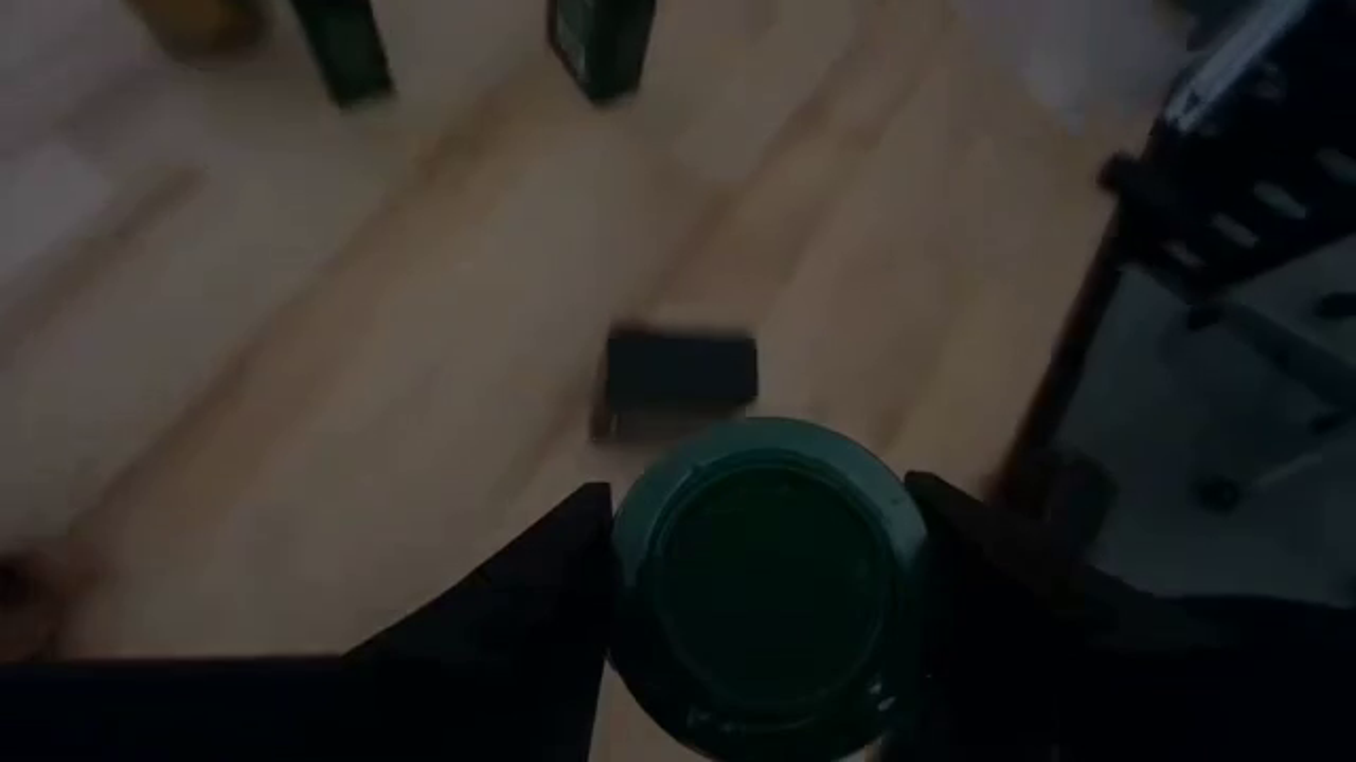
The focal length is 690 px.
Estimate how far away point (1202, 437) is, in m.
1.44
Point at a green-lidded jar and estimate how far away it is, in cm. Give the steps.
Pixel: (770, 532)
Endpoints: (623, 587), (919, 592)
Span in the image = sqrt((919 - 623)^2 + (592 - 587)^2) = 296 px
True span: about 3.8 cm
Depth = focal length * true span / span in the image = 690 * 3.8 / 296 = 8.9 cm
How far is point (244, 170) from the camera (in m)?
0.33
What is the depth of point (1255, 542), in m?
1.39
